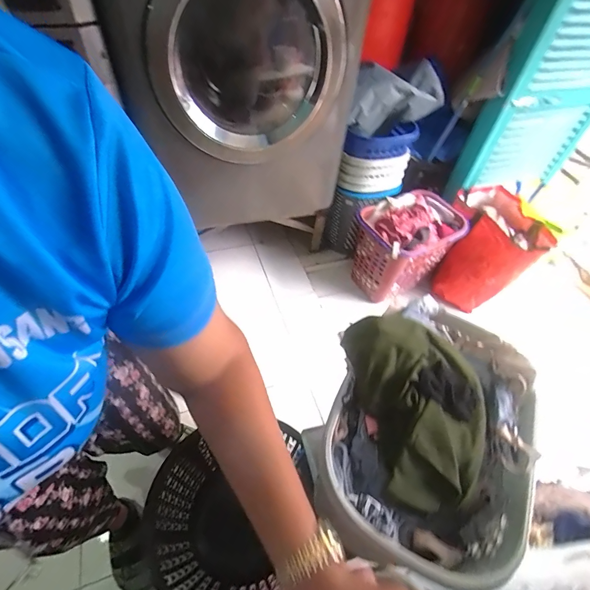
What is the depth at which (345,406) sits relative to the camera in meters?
0.58

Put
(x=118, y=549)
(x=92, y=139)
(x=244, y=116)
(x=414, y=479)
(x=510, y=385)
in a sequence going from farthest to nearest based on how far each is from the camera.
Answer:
1. (x=244, y=116)
2. (x=118, y=549)
3. (x=510, y=385)
4. (x=414, y=479)
5. (x=92, y=139)

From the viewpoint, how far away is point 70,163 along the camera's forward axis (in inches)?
6.56

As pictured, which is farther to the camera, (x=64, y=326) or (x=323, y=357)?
(x=323, y=357)

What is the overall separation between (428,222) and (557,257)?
1015mm

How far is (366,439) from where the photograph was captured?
21.83 inches

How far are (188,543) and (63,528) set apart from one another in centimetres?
50.5

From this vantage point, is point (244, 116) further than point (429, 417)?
Yes

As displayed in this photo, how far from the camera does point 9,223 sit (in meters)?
0.15

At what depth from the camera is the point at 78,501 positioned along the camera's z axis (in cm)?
61.3

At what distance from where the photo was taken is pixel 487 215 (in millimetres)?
1546

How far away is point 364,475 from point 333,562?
26.5cm

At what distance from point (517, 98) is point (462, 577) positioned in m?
1.63

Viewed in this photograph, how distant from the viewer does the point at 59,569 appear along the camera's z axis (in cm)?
93.5

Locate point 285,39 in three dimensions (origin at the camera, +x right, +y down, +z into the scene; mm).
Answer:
(-34, -938, 1258)

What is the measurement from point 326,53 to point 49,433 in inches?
45.02

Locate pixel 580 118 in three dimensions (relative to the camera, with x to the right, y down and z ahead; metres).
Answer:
(1.272, -0.785, 1.530)

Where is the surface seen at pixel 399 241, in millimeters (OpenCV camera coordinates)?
(421, -215, 1386)

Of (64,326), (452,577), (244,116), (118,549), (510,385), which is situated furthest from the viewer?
(244,116)

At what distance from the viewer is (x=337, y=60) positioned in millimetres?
1088

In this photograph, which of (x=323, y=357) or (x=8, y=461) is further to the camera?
(x=323, y=357)

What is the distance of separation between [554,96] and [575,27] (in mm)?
248

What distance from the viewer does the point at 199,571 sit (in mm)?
908
